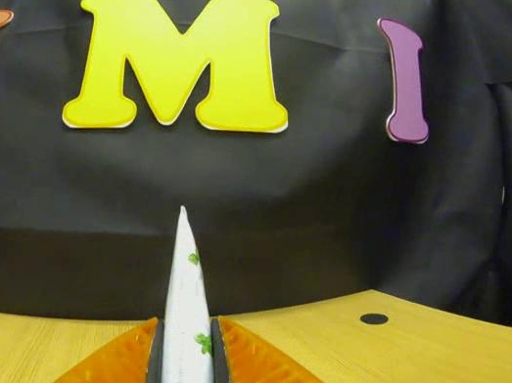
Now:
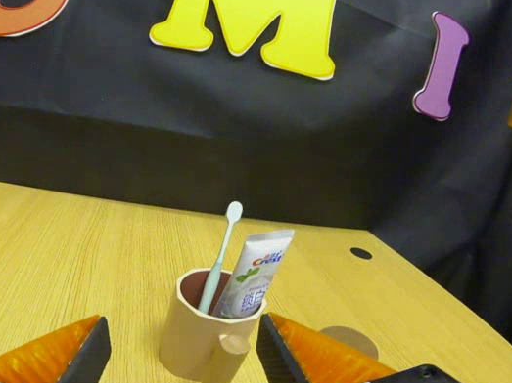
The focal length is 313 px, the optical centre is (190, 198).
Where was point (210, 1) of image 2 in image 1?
[127, 63]
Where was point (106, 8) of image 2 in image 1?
[14, 90]
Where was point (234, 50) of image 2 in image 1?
[163, 118]
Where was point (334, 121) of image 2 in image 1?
[303, 178]
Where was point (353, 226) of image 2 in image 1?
[356, 290]
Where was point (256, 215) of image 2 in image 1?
[235, 310]
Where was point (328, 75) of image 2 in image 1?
[282, 125]
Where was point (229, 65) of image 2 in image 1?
[162, 138]
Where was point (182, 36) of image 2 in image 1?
[100, 112]
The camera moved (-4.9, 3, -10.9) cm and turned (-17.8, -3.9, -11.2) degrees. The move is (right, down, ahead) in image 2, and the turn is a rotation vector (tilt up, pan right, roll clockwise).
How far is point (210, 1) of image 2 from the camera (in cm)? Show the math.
Match in image 1: (127, 63)
Lens distortion: too large to triangulate
Estimated depth: about 45.9 cm
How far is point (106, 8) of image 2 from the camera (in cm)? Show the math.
Match in image 1: (14, 90)
Lens distortion: too large to triangulate
Estimated depth: about 44.4 cm
